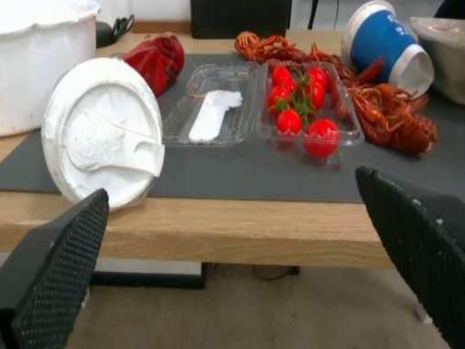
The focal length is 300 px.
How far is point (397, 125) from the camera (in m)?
0.298
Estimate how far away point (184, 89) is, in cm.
45.3
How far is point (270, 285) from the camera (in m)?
1.188
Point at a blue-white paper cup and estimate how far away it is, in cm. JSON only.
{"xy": [374, 34], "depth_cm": 42.2}
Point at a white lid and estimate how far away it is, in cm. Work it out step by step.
Position in the image: (101, 130)
Opposite edges: (42, 139), (162, 128)
Size in pixels = sqrt((162 - 42)^2 + (139 - 128)^2) = 121 px
Real size: about 8.3 cm
Depth = focal length * real size / size in pixels = 300 * 8.3 / 121 = 20.6 cm
